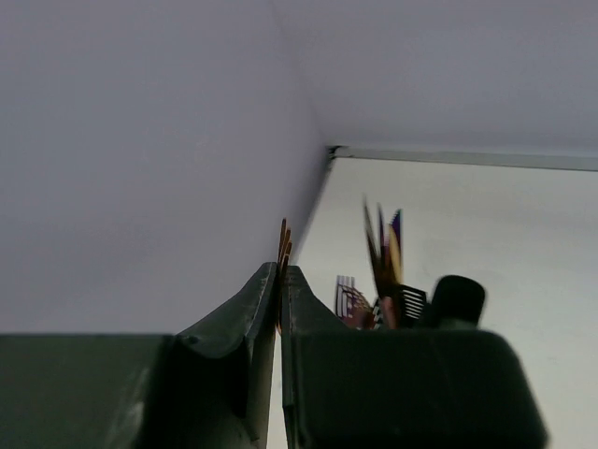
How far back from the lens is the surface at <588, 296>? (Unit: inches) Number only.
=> 16.6
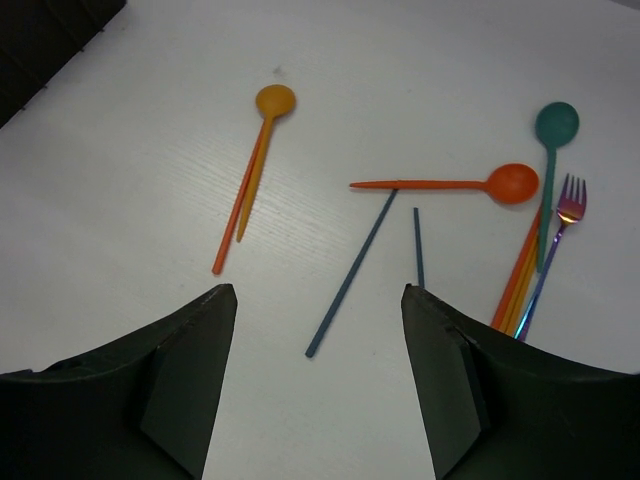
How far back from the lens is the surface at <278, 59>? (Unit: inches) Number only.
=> 16.9
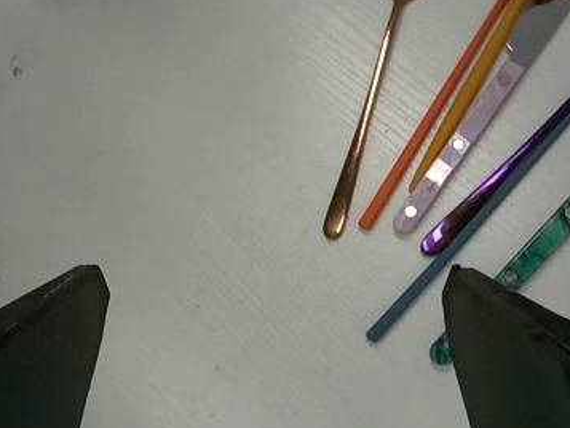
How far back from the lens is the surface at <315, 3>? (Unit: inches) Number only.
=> 15.4
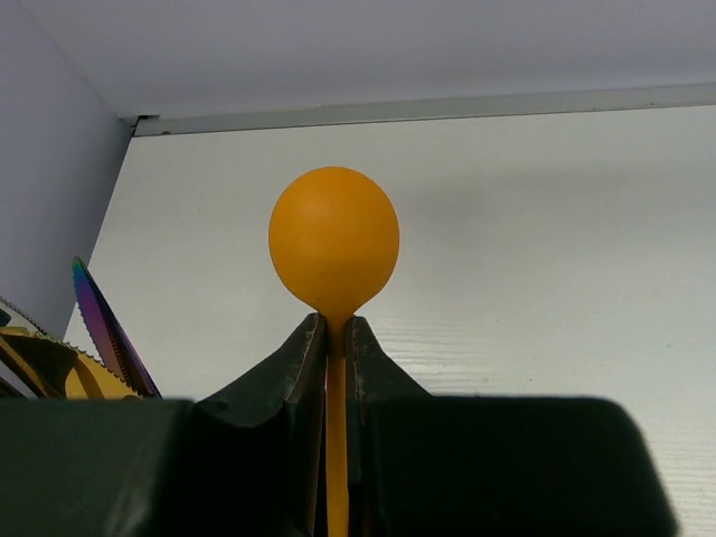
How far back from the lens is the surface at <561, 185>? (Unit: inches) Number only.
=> 12.6
